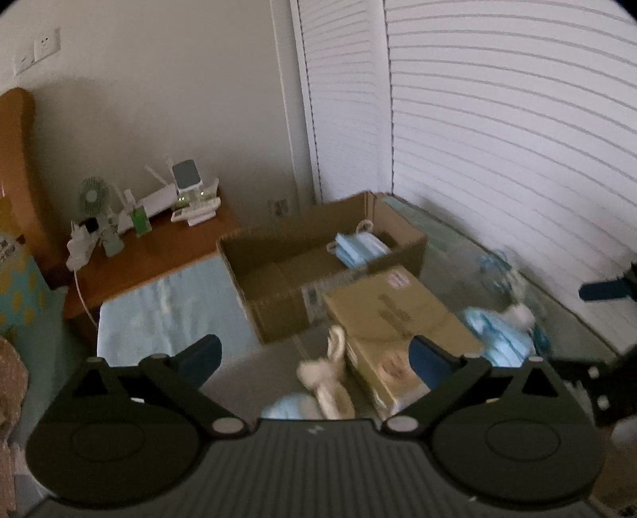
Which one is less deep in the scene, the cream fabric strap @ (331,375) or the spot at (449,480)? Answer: the spot at (449,480)
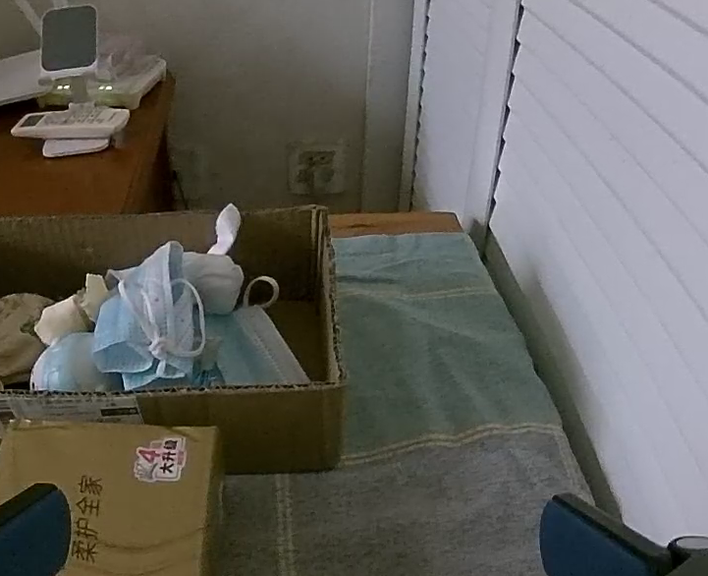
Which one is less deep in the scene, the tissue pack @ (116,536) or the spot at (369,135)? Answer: the tissue pack @ (116,536)
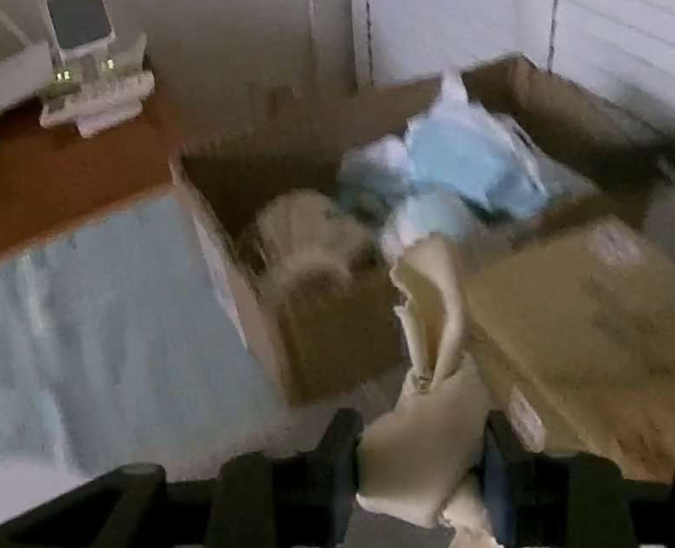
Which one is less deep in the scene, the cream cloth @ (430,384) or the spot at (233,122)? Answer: the cream cloth @ (430,384)
